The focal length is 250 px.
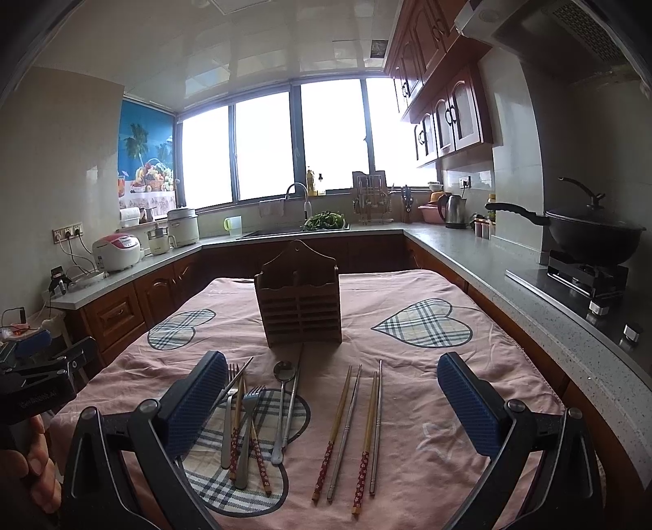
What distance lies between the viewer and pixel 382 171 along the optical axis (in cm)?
191.3

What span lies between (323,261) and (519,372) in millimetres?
405

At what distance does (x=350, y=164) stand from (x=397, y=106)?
720mm

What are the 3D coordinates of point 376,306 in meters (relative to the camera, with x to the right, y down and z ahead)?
(0.110, 0.066, 0.600)

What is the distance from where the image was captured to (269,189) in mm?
2275

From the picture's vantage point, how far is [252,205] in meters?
2.122

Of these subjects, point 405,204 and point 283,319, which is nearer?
point 283,319

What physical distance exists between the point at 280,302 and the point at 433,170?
2207mm

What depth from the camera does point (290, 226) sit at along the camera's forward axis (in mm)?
2118

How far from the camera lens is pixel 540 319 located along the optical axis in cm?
32.7

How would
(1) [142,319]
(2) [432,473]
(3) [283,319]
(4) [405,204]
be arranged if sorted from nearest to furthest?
(2) [432,473]
(3) [283,319]
(1) [142,319]
(4) [405,204]

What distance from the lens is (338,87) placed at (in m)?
1.914

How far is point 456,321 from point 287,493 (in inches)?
17.14

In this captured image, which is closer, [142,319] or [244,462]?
[244,462]

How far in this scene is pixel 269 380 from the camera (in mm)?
362

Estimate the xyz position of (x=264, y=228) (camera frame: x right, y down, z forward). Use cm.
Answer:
(-59.7, -45.2, 215.1)

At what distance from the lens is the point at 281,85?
189.1 centimetres

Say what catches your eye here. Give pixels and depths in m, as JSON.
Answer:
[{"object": "cloth-covered worktop", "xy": [408, 285], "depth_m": 0.703}, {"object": "cutlery", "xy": [247, 414], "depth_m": 0.289}]
